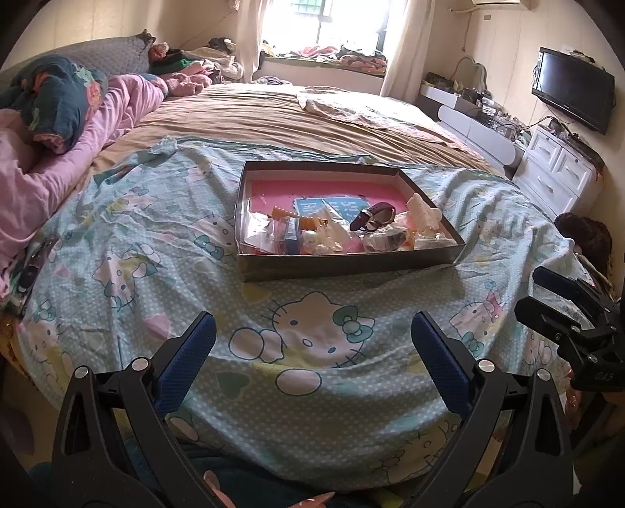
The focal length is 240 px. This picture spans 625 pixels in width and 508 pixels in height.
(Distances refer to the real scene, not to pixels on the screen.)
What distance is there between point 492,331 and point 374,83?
2973 millimetres

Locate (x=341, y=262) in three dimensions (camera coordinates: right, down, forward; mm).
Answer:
(31, 14, 252)

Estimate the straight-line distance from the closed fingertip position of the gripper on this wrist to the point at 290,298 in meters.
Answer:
0.112

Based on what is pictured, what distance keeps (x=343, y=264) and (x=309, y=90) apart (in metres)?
1.402

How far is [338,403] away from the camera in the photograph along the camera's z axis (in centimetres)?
16.8

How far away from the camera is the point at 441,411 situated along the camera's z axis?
16.0 centimetres

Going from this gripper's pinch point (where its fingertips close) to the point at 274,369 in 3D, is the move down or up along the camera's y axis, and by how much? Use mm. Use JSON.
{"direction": "down", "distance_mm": 63}

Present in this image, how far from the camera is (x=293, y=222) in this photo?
10.97 inches

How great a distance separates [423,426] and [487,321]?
0.161m

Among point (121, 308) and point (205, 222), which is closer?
point (121, 308)

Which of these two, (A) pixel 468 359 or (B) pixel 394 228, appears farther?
(B) pixel 394 228

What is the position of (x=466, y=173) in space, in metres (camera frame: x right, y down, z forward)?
(0.454, -0.223, 0.574)

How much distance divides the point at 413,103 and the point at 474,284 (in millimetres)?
2912

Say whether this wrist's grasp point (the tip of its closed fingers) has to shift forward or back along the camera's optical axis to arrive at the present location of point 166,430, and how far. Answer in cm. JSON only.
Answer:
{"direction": "back", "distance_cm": 8.9}

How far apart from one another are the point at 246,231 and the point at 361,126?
0.683 m

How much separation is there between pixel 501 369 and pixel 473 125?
2.101 metres

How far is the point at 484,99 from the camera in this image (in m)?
1.534

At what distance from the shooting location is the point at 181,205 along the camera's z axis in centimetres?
33.5

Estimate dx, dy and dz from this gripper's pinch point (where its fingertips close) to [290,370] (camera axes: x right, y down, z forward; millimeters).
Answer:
(-18, 64, 48)

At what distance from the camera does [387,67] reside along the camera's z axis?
2.147 metres

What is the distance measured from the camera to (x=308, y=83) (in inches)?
91.24

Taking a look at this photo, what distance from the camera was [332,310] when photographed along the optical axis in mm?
233

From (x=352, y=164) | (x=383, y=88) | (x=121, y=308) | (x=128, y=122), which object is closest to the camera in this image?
(x=121, y=308)

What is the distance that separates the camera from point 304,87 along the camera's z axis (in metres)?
1.353

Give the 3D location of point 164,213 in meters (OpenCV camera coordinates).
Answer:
(-0.226, -0.055, 0.317)

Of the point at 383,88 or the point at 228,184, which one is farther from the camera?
the point at 383,88

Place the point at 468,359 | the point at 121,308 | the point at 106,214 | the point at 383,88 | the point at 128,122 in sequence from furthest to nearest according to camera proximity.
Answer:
1. the point at 383,88
2. the point at 128,122
3. the point at 106,214
4. the point at 121,308
5. the point at 468,359
